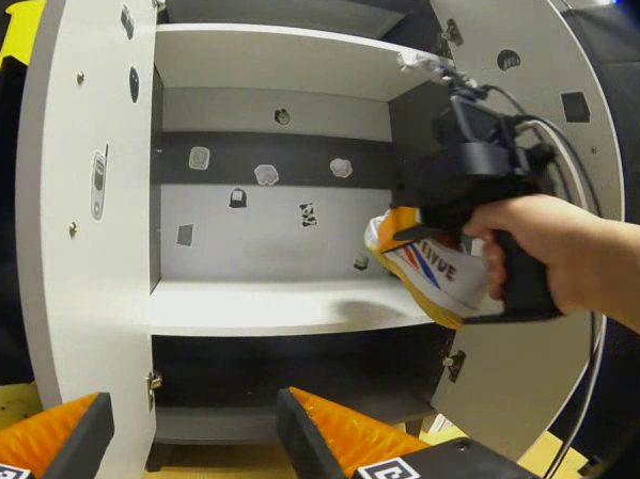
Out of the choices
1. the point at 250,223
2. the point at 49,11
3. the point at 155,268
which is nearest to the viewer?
the point at 49,11

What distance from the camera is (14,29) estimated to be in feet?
1.551

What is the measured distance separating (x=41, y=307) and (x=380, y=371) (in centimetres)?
65.5

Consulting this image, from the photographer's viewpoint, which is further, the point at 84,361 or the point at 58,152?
the point at 84,361

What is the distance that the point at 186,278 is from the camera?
618mm

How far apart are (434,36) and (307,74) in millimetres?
270

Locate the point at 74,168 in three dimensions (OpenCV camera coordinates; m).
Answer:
(-0.125, -0.044, 0.140)

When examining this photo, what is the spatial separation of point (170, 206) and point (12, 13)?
86.3cm

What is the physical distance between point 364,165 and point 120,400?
0.668 meters

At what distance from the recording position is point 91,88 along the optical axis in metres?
0.152

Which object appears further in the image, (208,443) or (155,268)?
(155,268)

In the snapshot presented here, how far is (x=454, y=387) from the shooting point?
482 millimetres

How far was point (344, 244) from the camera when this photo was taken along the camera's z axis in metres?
0.736

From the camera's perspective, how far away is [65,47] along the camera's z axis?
10.8 centimetres

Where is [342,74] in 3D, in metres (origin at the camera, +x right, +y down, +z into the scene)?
(0.068, -0.342, 0.577)

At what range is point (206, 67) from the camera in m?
0.510

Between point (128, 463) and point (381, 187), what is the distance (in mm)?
718

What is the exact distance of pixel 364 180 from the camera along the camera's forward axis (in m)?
0.739

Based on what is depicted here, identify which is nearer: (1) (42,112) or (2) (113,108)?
(1) (42,112)

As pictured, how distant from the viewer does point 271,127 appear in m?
0.665

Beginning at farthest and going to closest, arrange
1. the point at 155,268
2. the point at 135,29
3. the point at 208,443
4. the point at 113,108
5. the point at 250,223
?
the point at 250,223, the point at 155,268, the point at 208,443, the point at 135,29, the point at 113,108

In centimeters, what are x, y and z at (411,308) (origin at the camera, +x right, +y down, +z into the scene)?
(14.9, 11.7, 51.0)

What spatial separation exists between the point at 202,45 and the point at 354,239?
1.697ft
